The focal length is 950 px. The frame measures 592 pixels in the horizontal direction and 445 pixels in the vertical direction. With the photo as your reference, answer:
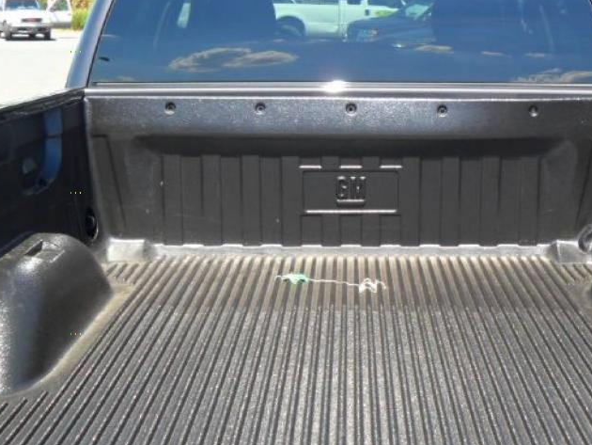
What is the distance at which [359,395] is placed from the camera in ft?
8.25

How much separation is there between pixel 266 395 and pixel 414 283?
0.94 m

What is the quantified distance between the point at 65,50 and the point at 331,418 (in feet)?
114

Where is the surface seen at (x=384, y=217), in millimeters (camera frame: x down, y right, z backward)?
(-17, 329, -3507)

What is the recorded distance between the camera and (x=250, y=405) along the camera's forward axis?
8.12ft

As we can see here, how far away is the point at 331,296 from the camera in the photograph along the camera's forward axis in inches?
126

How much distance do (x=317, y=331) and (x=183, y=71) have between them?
114 cm

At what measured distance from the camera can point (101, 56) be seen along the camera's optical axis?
3511 mm

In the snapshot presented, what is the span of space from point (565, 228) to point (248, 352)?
136 cm

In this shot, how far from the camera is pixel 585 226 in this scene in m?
3.46

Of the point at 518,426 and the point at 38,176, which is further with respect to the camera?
the point at 38,176

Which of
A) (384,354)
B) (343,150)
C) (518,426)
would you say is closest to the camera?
(518,426)

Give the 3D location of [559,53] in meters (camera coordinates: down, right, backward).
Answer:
(-0.63, 0.97, -3.45)

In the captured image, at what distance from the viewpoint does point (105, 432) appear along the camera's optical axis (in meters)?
2.33

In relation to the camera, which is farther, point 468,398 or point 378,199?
point 378,199

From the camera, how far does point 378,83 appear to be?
3.41 meters

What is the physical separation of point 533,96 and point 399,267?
78cm

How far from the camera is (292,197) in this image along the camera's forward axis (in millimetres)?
3502

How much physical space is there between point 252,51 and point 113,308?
1.07m

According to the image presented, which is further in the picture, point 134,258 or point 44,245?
point 134,258

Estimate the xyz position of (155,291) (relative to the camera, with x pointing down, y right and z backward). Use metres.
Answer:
(0.23, -0.47, -3.23)

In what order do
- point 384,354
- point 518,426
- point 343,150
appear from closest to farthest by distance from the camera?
point 518,426, point 384,354, point 343,150

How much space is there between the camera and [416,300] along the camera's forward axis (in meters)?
3.15
